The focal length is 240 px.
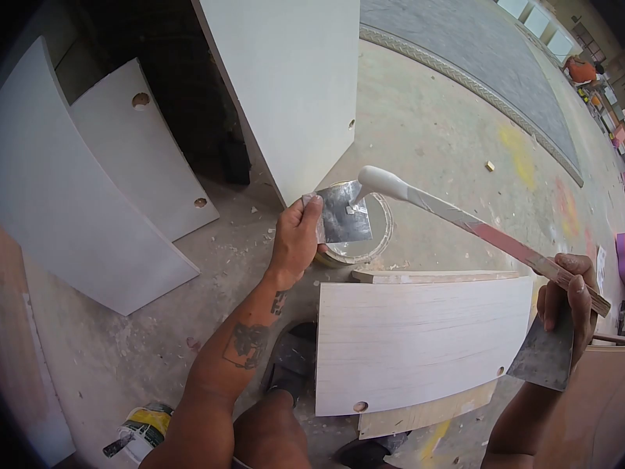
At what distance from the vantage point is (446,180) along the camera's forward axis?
2.396ft

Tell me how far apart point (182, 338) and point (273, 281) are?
442 millimetres

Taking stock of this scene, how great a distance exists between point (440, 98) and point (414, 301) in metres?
0.868

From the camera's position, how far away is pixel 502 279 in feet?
1.606

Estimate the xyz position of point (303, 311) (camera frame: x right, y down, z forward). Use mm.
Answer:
(-27, 201, 607)

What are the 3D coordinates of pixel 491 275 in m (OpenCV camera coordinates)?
(0.463, 0.111, 0.492)

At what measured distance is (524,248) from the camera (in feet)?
0.500

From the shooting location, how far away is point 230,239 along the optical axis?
62.4cm

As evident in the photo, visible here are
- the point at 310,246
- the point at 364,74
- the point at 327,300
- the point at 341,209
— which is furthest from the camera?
the point at 364,74

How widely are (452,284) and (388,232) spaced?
0.210 meters

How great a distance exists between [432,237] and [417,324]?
0.321m

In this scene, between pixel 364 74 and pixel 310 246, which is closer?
pixel 310 246

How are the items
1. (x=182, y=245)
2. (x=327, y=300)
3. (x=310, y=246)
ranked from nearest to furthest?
(x=310, y=246)
(x=327, y=300)
(x=182, y=245)

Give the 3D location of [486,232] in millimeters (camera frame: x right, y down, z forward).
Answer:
(158, -2, 178)

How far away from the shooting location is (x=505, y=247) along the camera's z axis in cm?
16.6

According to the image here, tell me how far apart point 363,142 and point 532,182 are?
3.058 feet

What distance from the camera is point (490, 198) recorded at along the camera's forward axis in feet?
2.424

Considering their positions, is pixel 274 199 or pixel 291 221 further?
pixel 274 199

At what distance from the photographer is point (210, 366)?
0.276m

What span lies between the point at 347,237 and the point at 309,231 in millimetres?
76

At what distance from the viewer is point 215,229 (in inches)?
24.44

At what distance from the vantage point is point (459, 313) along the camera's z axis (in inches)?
18.30

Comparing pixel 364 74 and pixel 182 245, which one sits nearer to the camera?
pixel 182 245
